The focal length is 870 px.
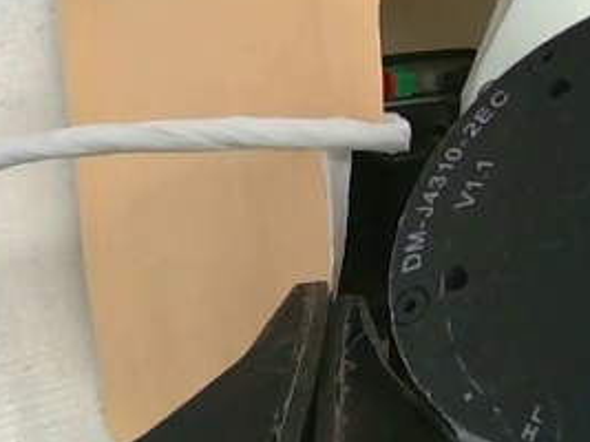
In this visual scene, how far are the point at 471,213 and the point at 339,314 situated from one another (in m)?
0.024

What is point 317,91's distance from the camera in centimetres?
18.3

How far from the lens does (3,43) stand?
37.3cm

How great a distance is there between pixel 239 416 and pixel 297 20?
0.116 m

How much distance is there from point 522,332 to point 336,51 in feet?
0.286

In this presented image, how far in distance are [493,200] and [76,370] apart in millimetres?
302

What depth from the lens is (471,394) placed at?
0.357ft

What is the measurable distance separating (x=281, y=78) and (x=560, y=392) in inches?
4.40

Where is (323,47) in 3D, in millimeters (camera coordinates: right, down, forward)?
(6, -36, 181)

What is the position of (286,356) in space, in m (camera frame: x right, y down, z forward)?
(-0.001, 0.017, 0.110)

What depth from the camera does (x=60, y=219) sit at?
38.5cm

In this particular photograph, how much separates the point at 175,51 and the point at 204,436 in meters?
0.174

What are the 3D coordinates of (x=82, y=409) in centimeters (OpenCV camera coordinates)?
(-9.3, 8.3, 39.2)

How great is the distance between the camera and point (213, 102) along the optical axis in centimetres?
22.4

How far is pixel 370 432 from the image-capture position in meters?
0.086

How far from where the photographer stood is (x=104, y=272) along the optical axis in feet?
1.092

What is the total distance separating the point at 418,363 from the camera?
0.117 metres

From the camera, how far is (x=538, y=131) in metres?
0.123
